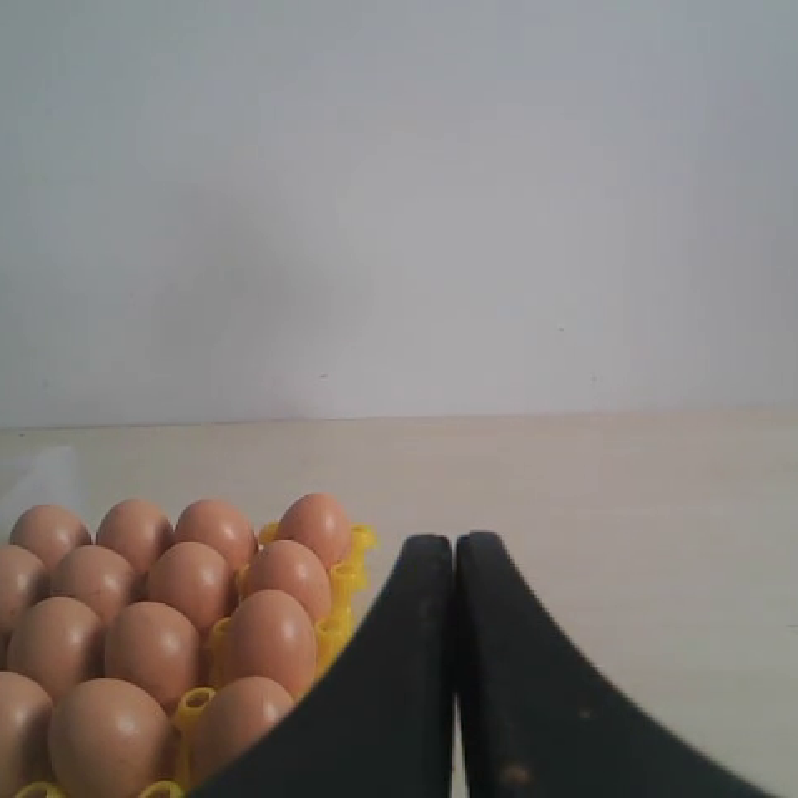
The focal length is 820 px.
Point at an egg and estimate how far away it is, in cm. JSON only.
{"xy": [57, 639], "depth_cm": 34.7}
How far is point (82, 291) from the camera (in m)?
0.688
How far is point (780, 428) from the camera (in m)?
0.687
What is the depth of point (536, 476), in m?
0.617
